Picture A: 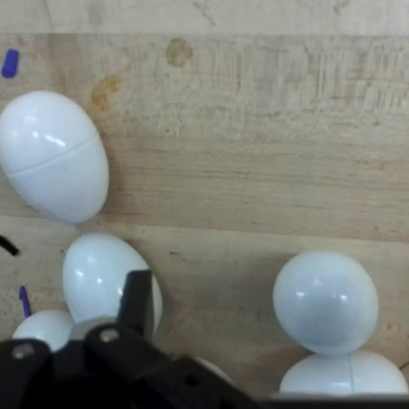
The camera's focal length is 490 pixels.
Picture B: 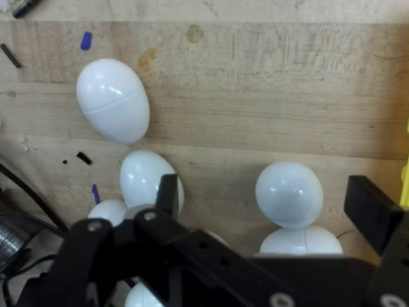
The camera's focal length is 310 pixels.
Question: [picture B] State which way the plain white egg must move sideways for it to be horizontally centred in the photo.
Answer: Left

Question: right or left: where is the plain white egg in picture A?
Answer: Right

